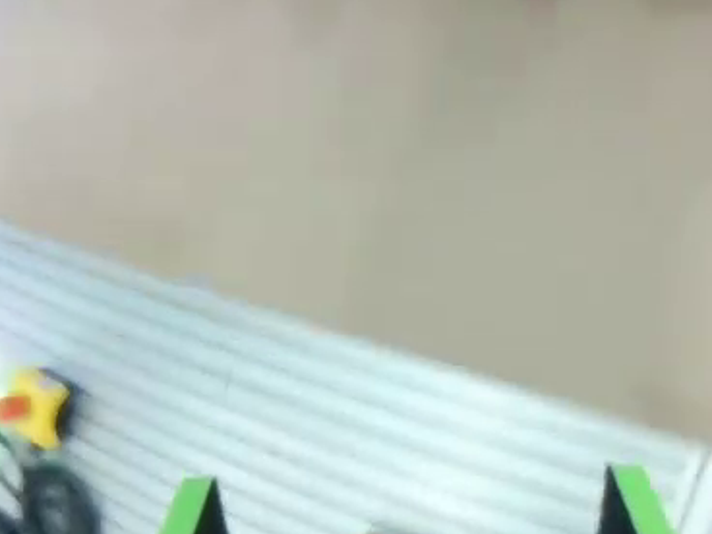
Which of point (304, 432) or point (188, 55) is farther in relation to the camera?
point (304, 432)

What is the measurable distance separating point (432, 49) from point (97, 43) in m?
0.355

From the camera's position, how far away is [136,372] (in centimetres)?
80.7

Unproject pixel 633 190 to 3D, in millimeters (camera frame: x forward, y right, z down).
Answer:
(467, 194, -55)

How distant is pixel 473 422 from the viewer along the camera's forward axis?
648 mm

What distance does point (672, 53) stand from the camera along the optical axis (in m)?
0.455

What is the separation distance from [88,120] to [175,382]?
12.11 inches

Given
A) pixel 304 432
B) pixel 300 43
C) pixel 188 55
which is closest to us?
pixel 300 43

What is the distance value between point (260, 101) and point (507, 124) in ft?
0.697

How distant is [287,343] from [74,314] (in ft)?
1.022

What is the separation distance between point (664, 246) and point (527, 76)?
0.523 feet

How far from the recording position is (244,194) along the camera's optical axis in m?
0.589

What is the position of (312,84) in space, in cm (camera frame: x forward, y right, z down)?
(56.5, -3.7, -15.0)

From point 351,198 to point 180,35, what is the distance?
23.7 cm

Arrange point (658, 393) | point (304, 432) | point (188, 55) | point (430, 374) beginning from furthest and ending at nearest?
point (304, 432) > point (430, 374) > point (188, 55) > point (658, 393)

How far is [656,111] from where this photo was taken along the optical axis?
460mm

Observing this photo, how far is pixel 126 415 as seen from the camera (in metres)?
0.815

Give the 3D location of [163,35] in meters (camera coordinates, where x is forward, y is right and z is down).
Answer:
(0.629, -0.184, -0.218)

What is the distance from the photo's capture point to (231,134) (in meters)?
0.596

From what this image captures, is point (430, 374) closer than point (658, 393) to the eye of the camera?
No

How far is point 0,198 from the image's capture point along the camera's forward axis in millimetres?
716

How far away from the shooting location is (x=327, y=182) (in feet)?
1.836

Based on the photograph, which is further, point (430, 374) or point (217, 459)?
point (217, 459)
